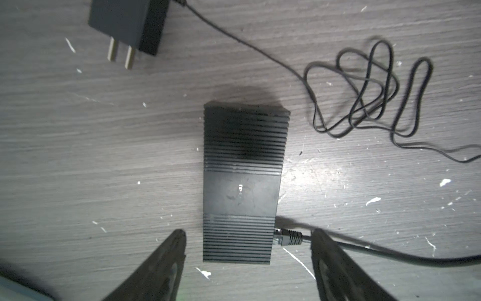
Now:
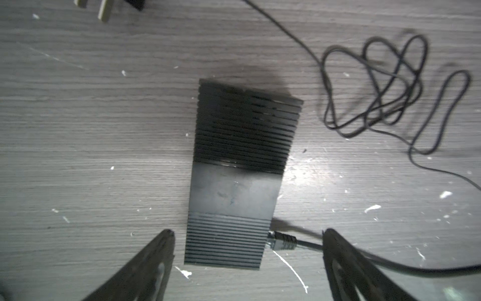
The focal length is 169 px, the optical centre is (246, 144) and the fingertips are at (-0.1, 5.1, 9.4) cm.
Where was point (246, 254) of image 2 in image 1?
[256, 250]
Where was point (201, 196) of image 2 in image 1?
[212, 200]
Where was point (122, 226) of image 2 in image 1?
[149, 233]
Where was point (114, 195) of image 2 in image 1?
[141, 206]
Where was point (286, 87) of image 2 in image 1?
[278, 100]
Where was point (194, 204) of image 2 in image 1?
[207, 207]
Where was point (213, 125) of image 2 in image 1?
[217, 140]
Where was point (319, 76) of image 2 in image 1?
[304, 88]
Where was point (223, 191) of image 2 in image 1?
[231, 194]
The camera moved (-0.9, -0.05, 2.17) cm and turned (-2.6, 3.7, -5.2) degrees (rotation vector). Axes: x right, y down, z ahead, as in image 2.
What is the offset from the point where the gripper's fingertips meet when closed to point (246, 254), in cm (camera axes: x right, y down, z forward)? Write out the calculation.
In image 1: (256, 250)
Lens distortion: small, but non-square pixels can throw off triangulation
Estimated depth ≈ 14.2 cm
Right of the camera ≈ 0.0 cm
Down from the camera ≈ 8.7 cm
From the fingertips = (right, down, depth) - fingertips = (0.0, 8.7, 14.2) - (-0.1, 5.1, 9.4) = (0.1, 3.6, 4.8) cm
Between the fingers? no
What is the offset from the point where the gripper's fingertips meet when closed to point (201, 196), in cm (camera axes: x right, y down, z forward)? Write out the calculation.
In image 1: (212, 200)
Lens distortion: small
Without the rotation = (212, 200) rotated by (2.6, -3.7, 5.2) degrees = (196, 189)
Disparity in y = 189 - 196 = -7 px, too small to triangulate
Estimated depth ≈ 12.3 cm
Right of the camera ≈ -3.3 cm
Down from the camera ≈ 3.6 cm
From the fingertips = (right, down, depth) - fingertips = (-3.3, 3.6, 12.3) - (-0.1, 5.1, 9.4) = (-3.2, -1.5, 2.9) cm
Between the fingers? no
